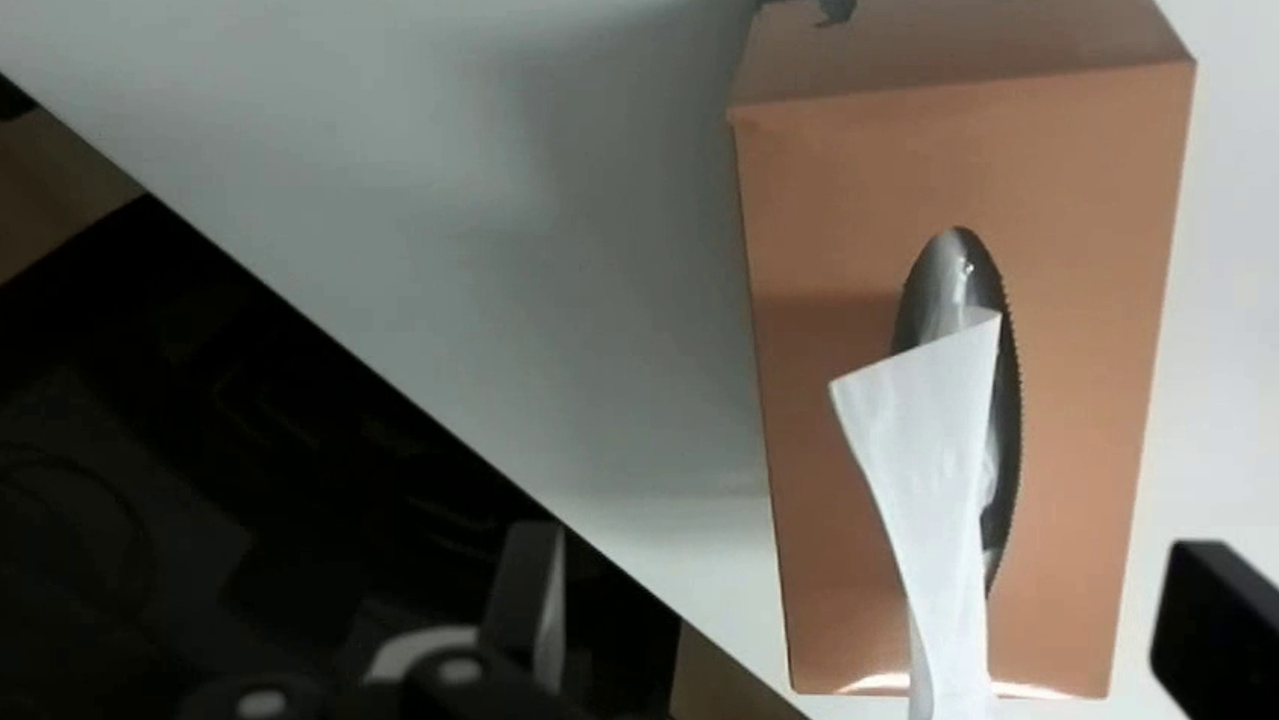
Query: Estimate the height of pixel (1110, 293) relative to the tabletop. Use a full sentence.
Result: Pixel (1110, 293) is 12.6 cm above the tabletop.
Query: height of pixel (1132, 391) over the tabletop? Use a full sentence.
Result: Relative to the tabletop, the height of pixel (1132, 391) is 12.5 cm.
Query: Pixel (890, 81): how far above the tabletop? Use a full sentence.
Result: Pixel (890, 81) is 11.8 cm above the tabletop.
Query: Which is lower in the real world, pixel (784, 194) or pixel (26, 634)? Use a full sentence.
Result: Of pixel (784, 194) and pixel (26, 634), pixel (26, 634) is lower.
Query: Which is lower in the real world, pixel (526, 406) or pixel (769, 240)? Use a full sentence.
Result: The one that's lower is pixel (526, 406).
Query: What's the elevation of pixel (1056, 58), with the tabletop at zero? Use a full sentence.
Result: Relative to the tabletop, the height of pixel (1056, 58) is 11.5 cm.
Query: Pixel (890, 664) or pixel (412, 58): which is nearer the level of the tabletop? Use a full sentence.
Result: Of pixel (890, 664) and pixel (412, 58), pixel (412, 58) is lower.
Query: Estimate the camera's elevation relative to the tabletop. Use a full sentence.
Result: The lens's height over the tabletop is 41.0 cm.
